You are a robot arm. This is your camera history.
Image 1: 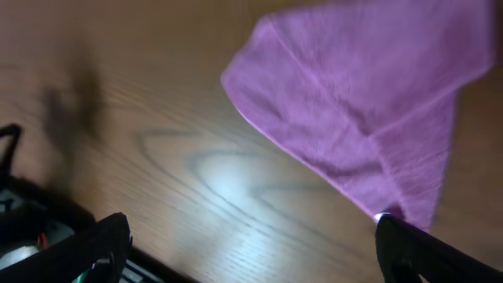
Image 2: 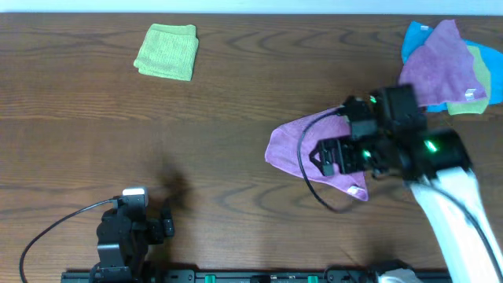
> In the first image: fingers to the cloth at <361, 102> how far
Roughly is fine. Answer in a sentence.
The gap from the gripper tips to the cloth at <361, 102> is around 22 cm.
